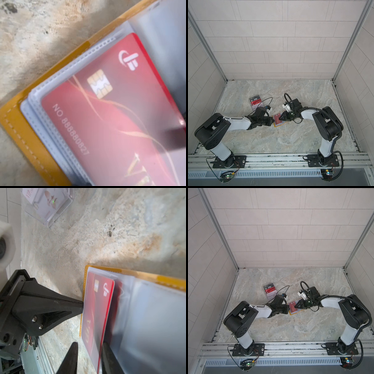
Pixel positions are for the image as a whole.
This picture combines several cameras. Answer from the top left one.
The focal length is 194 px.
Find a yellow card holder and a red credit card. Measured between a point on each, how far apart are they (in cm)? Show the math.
Yellow card holder: at (23, 136), depth: about 8.8 cm
Red credit card: at (112, 123), depth: about 9.1 cm
Offset across the image: about 4.1 cm
Depth offset = 9.1 - 8.8 = 0.3 cm
Straight-line distance = sqrt(offset across the image^2 + depth offset^2) = sqrt(4.1^2 + 0.3^2) = 4.1 cm
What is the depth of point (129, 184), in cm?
9.5
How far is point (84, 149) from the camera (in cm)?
8.9
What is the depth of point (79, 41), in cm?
11.1
